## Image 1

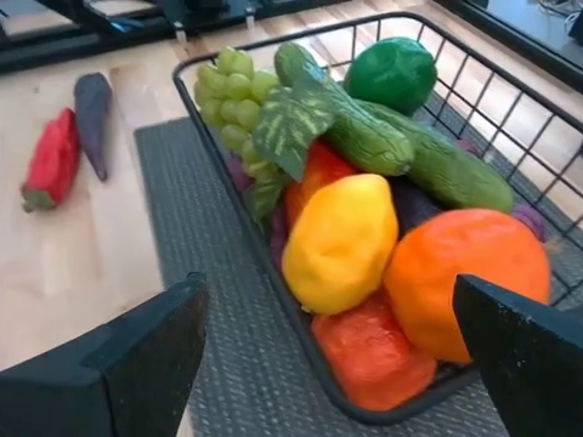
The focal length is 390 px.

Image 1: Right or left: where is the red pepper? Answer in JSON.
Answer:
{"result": "left"}
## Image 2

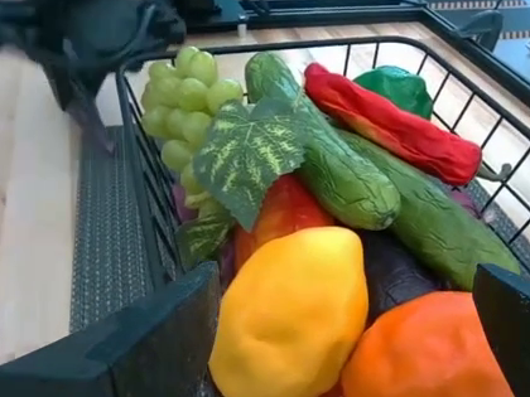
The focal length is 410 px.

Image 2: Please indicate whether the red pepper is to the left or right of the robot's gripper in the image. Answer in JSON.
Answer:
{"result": "right"}
